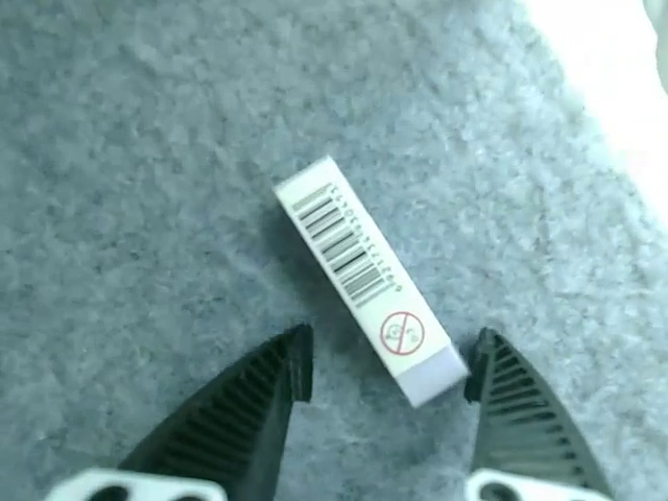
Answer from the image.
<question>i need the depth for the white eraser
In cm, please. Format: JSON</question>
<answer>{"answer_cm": 10.7}</answer>
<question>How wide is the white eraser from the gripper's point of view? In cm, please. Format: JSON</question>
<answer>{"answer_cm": 1.5}</answer>
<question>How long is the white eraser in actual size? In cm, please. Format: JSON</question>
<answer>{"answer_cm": 5.9}</answer>
